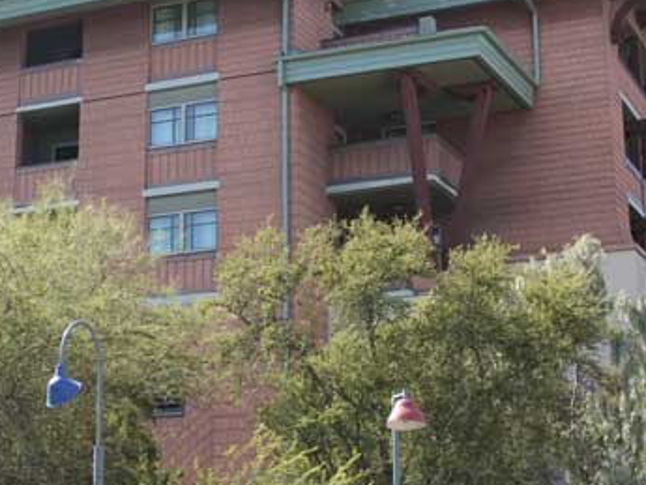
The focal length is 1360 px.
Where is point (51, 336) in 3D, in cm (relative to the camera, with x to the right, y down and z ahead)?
(-453, 156, 2269)

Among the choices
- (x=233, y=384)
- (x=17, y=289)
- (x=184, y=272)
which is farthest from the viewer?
(x=184, y=272)

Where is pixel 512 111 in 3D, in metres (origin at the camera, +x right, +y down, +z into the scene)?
(5.13, -3.56, 36.94)

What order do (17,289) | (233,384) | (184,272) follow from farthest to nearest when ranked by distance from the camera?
(184,272)
(233,384)
(17,289)

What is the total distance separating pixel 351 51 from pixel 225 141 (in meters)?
4.15

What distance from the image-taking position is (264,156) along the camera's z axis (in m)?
35.2

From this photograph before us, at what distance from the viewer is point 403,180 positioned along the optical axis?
3531 centimetres

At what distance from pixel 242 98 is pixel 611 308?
12.7 metres

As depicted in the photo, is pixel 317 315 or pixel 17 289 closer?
pixel 17 289

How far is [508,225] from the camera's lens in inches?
1421

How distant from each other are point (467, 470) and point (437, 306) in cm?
310

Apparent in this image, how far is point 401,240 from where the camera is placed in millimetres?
25986

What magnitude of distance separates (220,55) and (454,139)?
274 inches

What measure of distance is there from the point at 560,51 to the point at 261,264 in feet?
44.4

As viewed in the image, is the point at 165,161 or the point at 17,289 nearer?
the point at 17,289

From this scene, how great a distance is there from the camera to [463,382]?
85.1ft

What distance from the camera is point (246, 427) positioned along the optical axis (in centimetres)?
3313

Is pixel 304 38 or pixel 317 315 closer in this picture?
pixel 317 315

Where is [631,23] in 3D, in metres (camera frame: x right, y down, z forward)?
(8.89, -6.31, 39.18)

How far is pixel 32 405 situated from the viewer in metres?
22.7

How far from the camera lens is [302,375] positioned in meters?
26.7

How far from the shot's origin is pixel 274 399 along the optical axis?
2714cm

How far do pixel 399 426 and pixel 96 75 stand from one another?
21317mm
